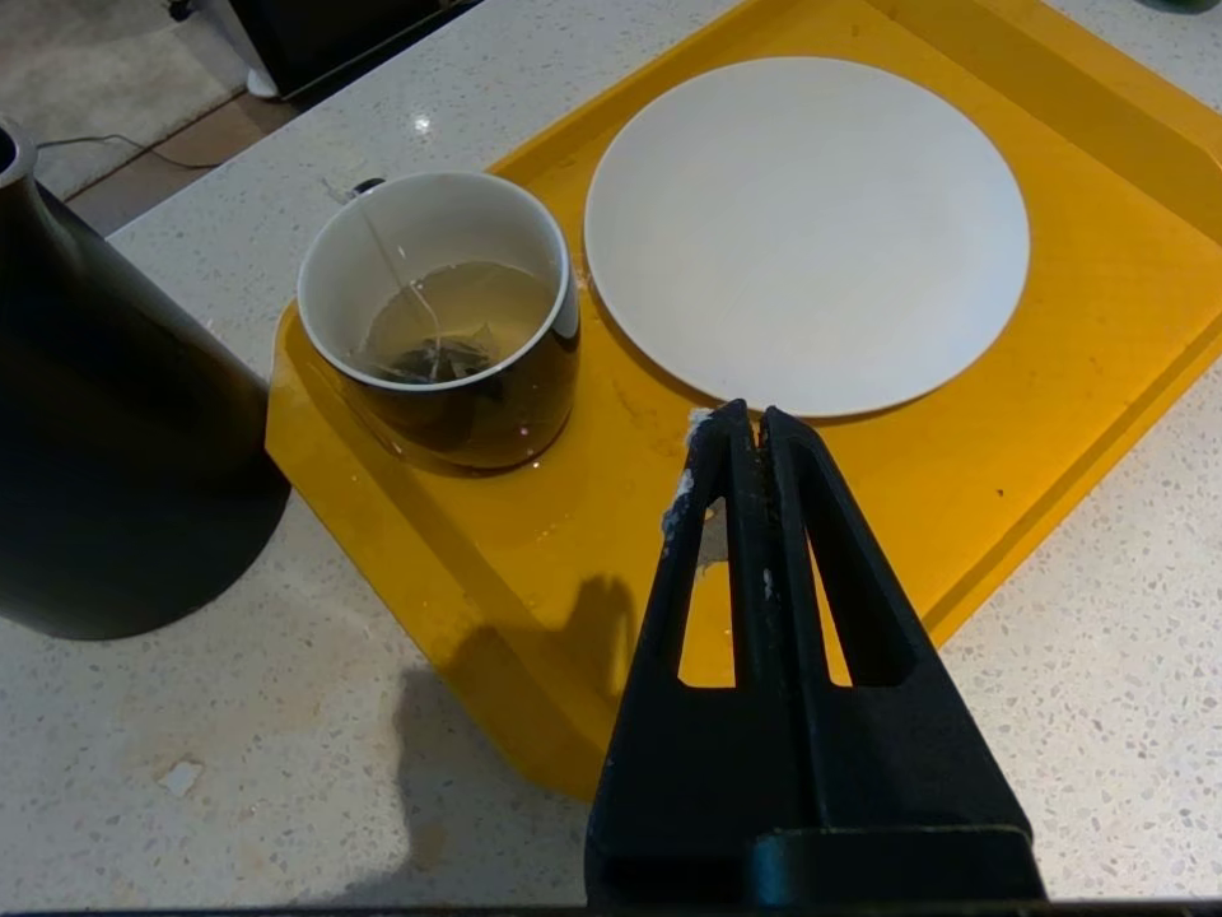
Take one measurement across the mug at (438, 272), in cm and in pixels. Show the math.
Actual span ≈ 9.9 cm
Endpoints: (438, 173), (438, 456)
Apparent span = 456 - 173 = 283 px
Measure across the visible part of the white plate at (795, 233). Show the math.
Actual span ≈ 20.0 cm
Endpoints: (589, 198), (1025, 273)
Apparent span = sqrt((1025 - 589)^2 + (273 - 198)^2) = 442 px
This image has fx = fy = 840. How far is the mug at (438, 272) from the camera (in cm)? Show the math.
Distance from the camera = focal length * actual span / apparent span = 840 * 9.9 / 283 = 29.4 cm
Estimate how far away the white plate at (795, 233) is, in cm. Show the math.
Distance from the camera = focal length * actual span / apparent span = 840 * 20.0 / 442 = 38.0 cm
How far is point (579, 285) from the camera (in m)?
0.382
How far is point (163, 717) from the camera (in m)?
0.304
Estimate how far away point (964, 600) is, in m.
0.312
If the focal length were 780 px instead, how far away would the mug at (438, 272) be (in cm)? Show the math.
Distance from the camera = focal length * actual span / apparent span = 780 * 9.9 / 283 = 27.3 cm
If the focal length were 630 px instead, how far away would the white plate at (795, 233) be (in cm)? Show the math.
Distance from the camera = focal length * actual span / apparent span = 630 * 20.0 / 442 = 28.5 cm
